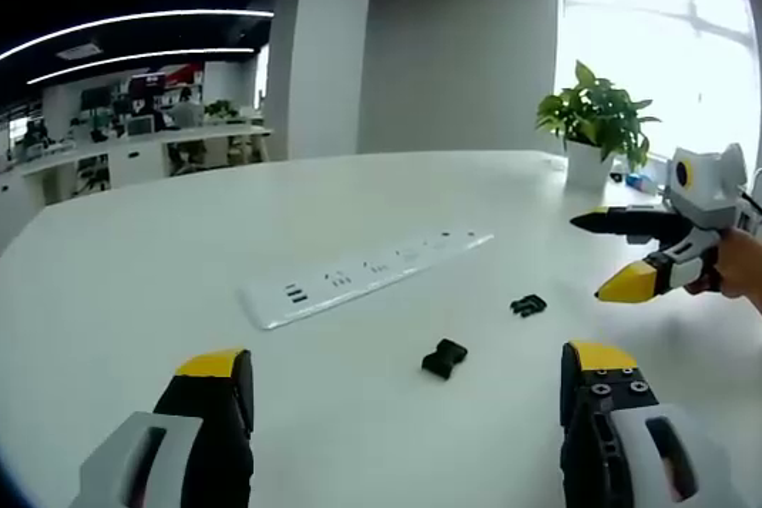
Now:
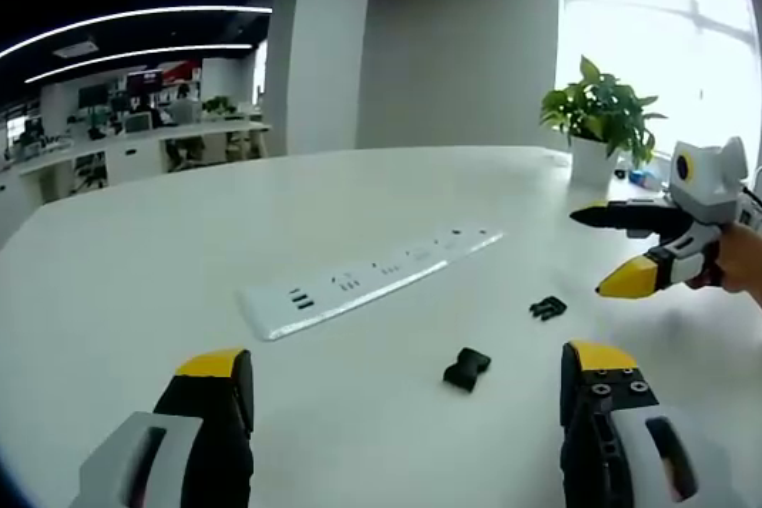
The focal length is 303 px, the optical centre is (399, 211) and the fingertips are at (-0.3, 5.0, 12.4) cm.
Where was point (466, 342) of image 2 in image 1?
[446, 334]
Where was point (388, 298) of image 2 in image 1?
[377, 293]
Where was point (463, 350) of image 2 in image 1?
[442, 341]
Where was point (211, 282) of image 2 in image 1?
[213, 278]
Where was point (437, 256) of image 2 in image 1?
[426, 257]
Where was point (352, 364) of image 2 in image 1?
[340, 352]
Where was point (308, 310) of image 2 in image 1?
[302, 304]
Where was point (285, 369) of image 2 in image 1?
[281, 361]
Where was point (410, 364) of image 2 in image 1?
[395, 355]
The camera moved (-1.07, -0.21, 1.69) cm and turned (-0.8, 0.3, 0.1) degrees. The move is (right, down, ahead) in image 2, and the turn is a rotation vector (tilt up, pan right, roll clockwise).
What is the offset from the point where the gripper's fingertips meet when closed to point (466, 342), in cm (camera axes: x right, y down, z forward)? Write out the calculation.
In image 1: (446, 334)
Lens distortion: small
Corrected for the turn = (446, 334) rotated by (0.8, -0.3, -0.1) degrees = (444, 329)
Shift in x = 444 − 466 = -22 px
Pixels from centre = 444 − 399 = 45 px
Depth = (focal length × move right − pixels from centre × move ahead) ÷ shift = (303 × (-1.07) − 45 × 1.69) ÷ (-22) = (-324.21 − 76.05) ÷ (-22) = -400.26 ÷ (-22) = 18.2 cm
Right of the camera ≈ 4.4 cm
Down from the camera ≈ 8.6 cm
Offset = (right, down, depth) − fingertips = (4.4, 8.6, 18.2) − (-0.3, 5.0, 12.4) = (4.7, 3.6, 5.8) cm
Would the fingertips close on that exact spot? no
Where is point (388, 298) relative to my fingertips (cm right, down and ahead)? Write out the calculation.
In image 1: (377, 293)
Lens distortion: small
Corrected for the turn = (377, 293) rotated by (0.8, -0.3, -0.1) degrees = (376, 289)
Shift in x = 376 − 388 = -12 px
Pixels from centre = 376 − 399 = -23 px
Depth = (focal length × move right − pixels from centre × move ahead) ÷ shift = (303 × (-1.07) − (-23) × 1.69) ÷ (-12) = (-324.21 − (-38.87)) ÷ (-12) = -285.34 ÷ (-12) = 23.8 cm
Right of the camera ≈ -0.9 cm
Down from the camera ≈ 7.0 cm
Offset = (right, down, depth) − fingertips = (-0.9, 7.0, 23.8) − (-0.3, 5.0, 12.4) = (-0.6, 2.0, 11.4) cm
Would the fingertips close on that exact spot? no
